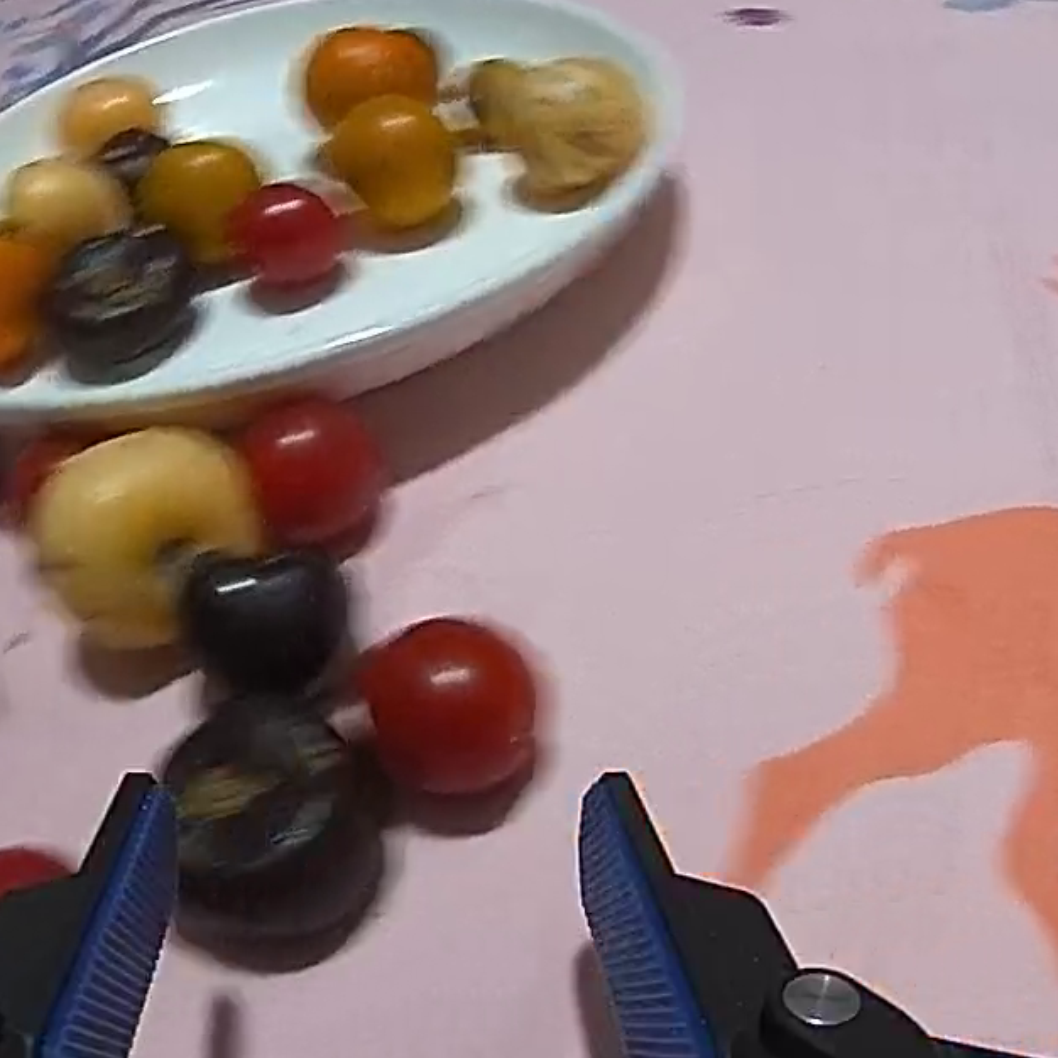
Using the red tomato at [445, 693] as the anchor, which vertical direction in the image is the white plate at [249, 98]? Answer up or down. Up
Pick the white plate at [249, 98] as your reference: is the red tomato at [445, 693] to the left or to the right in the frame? Right
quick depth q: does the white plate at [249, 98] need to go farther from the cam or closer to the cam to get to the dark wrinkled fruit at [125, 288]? Closer
